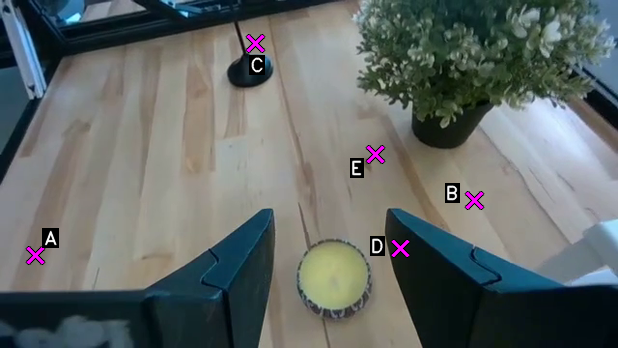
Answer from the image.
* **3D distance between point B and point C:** 40.5 centimetres
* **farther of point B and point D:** point B
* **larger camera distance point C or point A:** point C
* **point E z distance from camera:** 36.2 centimetres
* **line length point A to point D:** 39.3 centimetres
